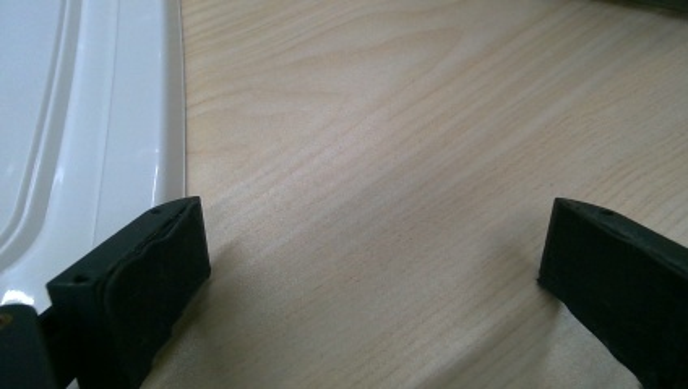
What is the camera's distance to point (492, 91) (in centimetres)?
13.1

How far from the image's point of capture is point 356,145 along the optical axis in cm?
12.1

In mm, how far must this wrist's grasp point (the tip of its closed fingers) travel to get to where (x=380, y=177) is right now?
14

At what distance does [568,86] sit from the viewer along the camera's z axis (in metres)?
0.132

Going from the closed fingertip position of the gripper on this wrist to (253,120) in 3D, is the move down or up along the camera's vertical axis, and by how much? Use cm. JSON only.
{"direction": "up", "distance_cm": 3.4}

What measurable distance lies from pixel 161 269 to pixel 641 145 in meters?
0.152

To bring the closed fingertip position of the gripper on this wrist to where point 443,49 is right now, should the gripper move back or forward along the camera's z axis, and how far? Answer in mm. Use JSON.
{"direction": "forward", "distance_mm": 26}

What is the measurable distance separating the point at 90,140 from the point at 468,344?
5.37 inches

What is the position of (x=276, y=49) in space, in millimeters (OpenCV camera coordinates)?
(-27, -58, 140)

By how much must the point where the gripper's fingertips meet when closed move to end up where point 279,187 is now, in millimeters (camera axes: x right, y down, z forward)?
(-30, -10, 1)

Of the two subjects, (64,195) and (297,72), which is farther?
(297,72)

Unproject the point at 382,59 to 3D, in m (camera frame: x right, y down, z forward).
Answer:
(0.015, -0.053, 0.138)

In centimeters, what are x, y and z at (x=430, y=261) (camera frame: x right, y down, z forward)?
(2.6, 2.0, 10.4)

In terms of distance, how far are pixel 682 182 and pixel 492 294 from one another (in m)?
0.078

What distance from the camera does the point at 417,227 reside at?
0.109 meters

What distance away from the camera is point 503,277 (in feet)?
0.335

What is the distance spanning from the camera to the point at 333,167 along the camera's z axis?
4.62 inches

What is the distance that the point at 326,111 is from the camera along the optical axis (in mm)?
127

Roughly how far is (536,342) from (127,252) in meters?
0.101

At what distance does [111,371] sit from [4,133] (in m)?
0.112

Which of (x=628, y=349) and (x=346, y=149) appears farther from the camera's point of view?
(x=346, y=149)

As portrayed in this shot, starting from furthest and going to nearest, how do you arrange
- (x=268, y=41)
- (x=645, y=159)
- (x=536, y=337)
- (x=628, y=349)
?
(x=268, y=41) > (x=645, y=159) > (x=536, y=337) > (x=628, y=349)

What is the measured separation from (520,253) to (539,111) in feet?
0.184

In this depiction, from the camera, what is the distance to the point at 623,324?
0.221 feet

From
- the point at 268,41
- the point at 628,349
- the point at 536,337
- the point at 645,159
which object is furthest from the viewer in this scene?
the point at 268,41

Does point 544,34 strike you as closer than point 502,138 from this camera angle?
No

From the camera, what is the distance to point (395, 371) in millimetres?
92
